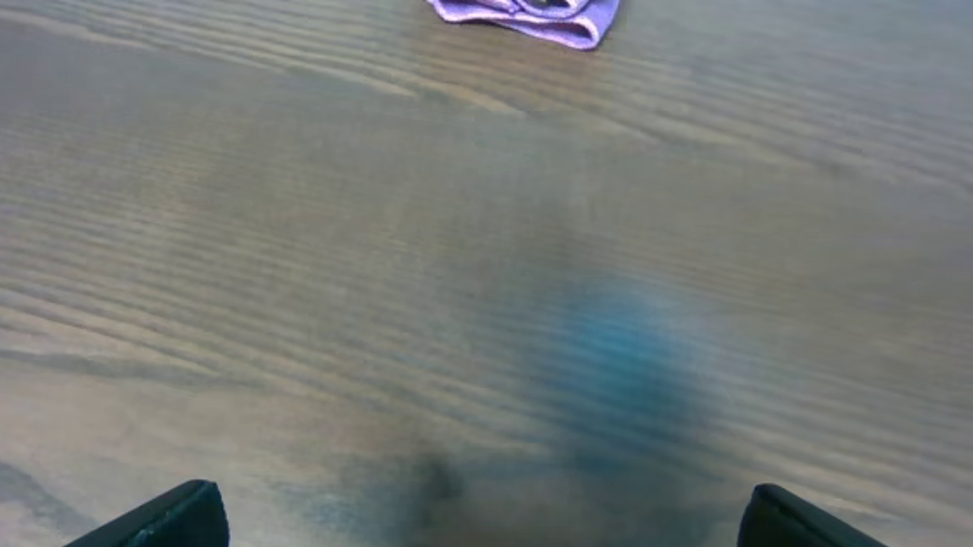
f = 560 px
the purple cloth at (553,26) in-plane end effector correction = 45 mm to the right, 79 mm up
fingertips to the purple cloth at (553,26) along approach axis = 307 mm
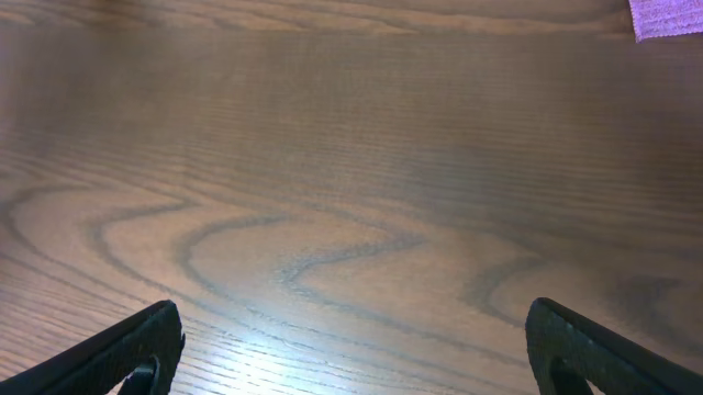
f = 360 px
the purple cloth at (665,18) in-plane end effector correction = 228 mm to the right, 82 mm up
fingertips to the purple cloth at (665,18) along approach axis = 217 mm
